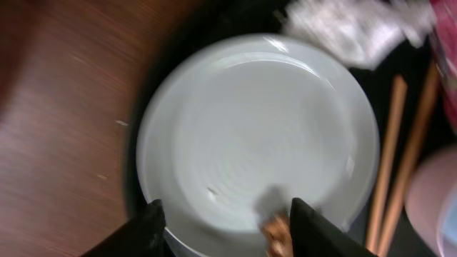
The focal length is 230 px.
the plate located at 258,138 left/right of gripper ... right
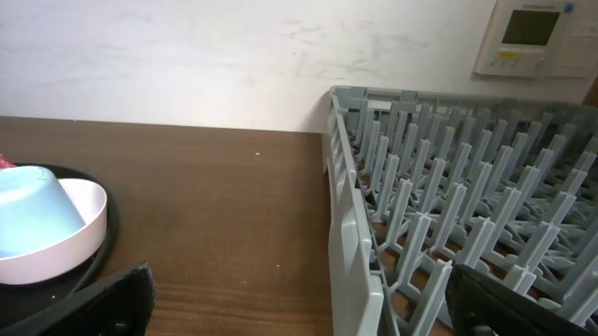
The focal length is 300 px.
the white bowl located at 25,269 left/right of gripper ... left
